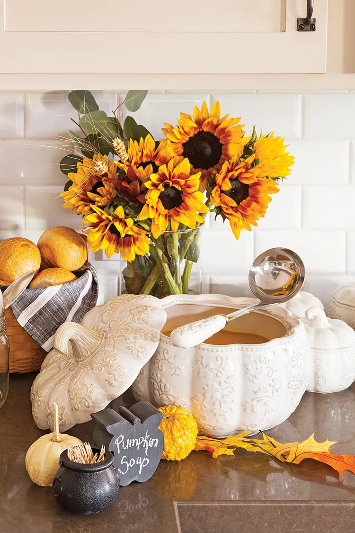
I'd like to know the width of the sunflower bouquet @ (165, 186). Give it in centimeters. 35.5
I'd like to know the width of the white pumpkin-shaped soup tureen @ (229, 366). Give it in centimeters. 23.1
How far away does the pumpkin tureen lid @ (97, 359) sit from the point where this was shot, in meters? 1.029
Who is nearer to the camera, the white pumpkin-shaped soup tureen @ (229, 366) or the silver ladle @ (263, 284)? white pumpkin-shaped soup tureen
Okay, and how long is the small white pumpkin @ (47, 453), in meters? 0.103
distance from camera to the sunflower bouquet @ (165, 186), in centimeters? 112.1
